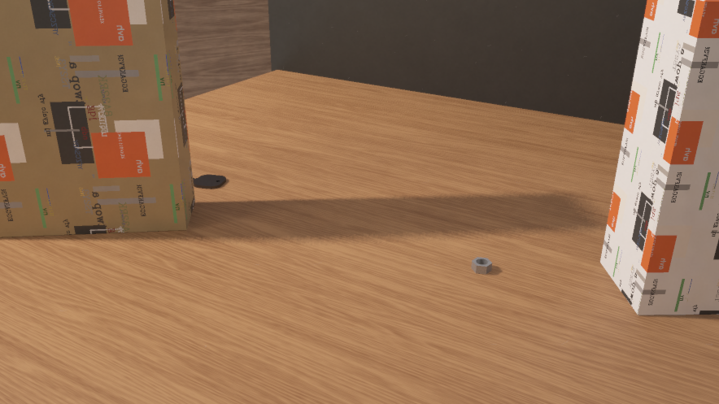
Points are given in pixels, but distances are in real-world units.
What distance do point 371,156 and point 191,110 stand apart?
27.7 centimetres

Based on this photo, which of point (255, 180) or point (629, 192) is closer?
point (629, 192)

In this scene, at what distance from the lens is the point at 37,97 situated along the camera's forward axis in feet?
1.59

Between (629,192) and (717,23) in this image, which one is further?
(629,192)

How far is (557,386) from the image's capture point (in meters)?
0.37

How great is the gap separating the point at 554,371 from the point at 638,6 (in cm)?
52.5

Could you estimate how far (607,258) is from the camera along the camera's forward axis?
0.48 meters

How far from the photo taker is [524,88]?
0.85 meters

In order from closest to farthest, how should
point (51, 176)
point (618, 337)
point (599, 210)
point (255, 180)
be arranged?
point (618, 337), point (51, 176), point (599, 210), point (255, 180)

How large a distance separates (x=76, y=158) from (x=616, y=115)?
1.998ft

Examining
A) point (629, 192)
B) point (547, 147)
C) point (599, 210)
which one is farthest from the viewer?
point (547, 147)

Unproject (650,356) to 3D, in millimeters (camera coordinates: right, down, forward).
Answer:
(174, 92, 396)

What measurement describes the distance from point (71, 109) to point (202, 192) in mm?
151

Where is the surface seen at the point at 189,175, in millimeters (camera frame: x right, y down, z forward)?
(-145, -23, 563)

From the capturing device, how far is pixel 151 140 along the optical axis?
0.51 meters

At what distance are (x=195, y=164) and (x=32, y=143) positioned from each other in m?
0.19

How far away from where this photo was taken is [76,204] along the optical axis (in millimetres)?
522

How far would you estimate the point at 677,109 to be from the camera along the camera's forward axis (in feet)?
1.25

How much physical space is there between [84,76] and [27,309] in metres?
0.17

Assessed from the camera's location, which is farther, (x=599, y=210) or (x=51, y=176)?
(x=599, y=210)

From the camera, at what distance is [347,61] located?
0.97 metres

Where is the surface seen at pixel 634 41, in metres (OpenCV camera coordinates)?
(0.316, -0.186, 0.763)

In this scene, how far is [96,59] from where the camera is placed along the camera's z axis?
18.82 inches
